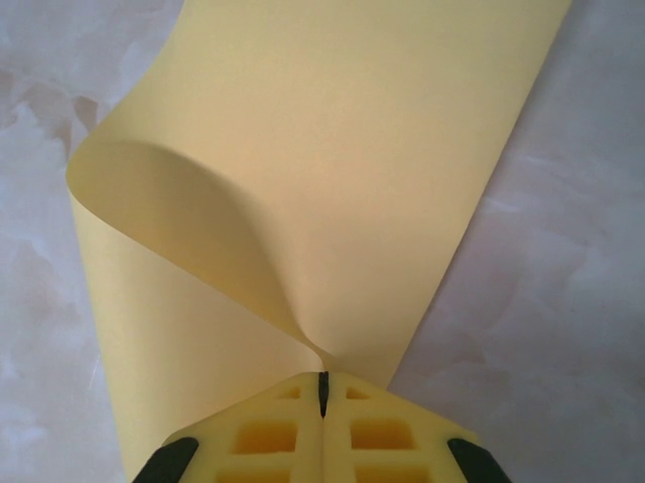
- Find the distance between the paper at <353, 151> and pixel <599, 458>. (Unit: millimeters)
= 86
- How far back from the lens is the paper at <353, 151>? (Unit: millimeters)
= 98
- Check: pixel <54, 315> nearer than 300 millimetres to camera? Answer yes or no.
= Yes
